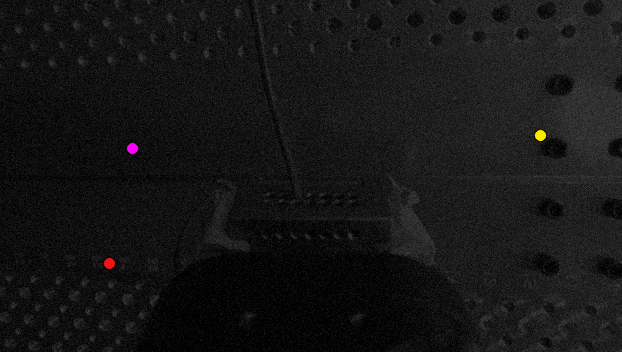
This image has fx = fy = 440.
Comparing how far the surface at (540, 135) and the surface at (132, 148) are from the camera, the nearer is the surface at (540, 135).
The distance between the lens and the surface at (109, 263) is 28.5 centimeters.
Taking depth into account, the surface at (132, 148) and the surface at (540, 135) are 22.5 centimeters apart.
